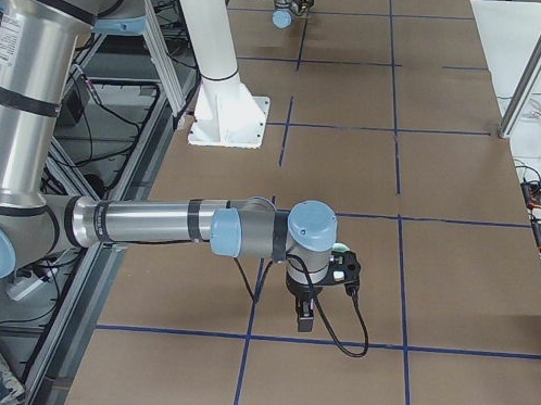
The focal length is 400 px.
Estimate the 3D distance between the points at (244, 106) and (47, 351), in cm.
135.6
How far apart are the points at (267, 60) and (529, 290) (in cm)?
134.3
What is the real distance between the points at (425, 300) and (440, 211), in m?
0.314
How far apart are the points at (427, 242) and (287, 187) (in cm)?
47.6
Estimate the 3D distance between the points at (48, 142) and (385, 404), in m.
0.842
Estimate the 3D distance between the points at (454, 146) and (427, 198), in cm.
26.7
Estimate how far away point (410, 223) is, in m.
1.228
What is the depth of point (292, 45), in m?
1.786
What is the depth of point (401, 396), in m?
0.942
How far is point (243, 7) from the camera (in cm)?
196.4
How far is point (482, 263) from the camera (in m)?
1.152
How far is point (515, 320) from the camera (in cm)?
105.3
